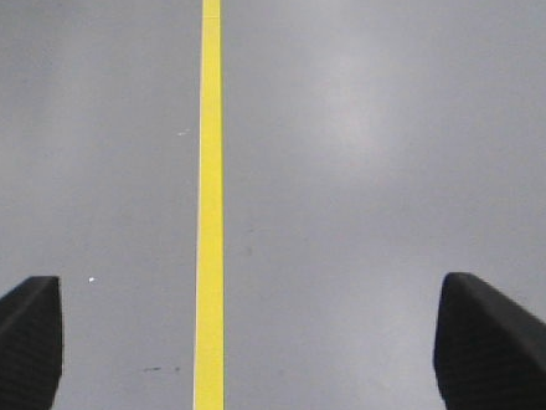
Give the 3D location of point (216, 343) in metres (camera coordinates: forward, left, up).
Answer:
(1.017, 0.093, -0.225)

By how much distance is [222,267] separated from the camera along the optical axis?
103.0 cm

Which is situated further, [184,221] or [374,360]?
[374,360]

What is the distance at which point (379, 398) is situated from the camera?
1137mm

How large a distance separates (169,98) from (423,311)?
0.86 m

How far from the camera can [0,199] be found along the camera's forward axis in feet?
4.67

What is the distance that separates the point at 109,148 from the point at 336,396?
2.689 ft

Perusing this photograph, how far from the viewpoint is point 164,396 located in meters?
1.01

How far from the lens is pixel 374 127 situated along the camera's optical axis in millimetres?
1116

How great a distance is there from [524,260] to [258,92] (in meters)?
0.78

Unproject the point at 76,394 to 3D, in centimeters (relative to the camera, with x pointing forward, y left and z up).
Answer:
(99.9, 31.6, -30.3)

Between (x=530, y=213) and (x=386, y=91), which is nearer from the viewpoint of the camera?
(x=386, y=91)

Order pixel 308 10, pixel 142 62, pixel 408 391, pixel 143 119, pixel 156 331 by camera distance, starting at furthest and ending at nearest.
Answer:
pixel 308 10
pixel 142 62
pixel 143 119
pixel 408 391
pixel 156 331

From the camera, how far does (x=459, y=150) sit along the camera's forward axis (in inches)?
59.49

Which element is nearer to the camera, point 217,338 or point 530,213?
point 217,338

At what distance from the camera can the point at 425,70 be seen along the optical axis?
3.920ft

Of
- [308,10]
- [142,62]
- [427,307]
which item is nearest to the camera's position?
[427,307]

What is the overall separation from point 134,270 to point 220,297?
0.495 feet

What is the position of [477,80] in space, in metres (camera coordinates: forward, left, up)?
(1.665, -0.550, 0.338)

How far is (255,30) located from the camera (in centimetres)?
183.1

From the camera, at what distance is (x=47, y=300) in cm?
11.1

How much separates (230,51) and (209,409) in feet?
3.57

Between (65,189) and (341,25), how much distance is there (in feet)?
3.13
